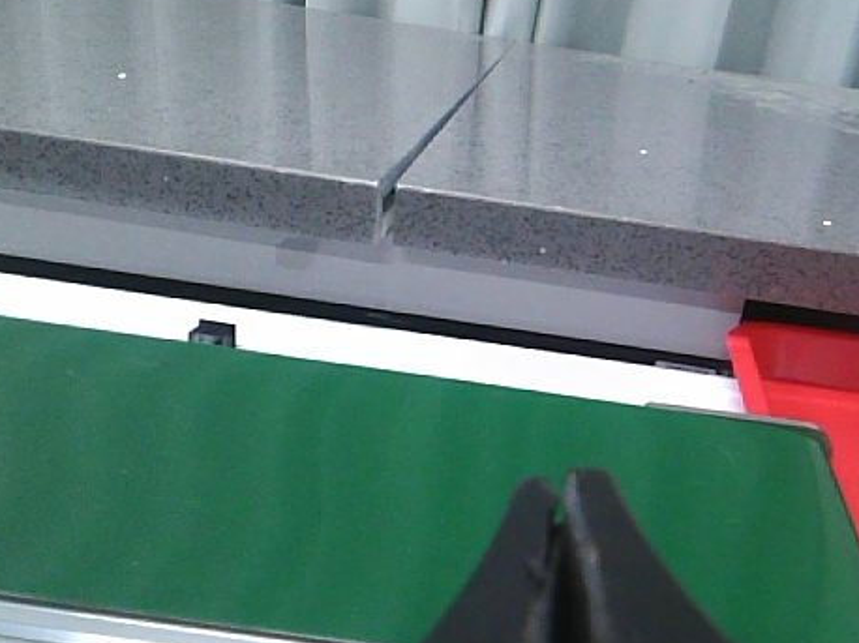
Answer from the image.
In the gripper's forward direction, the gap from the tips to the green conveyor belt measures seventeen centimetres.
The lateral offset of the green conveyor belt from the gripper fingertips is twelve centimetres left.
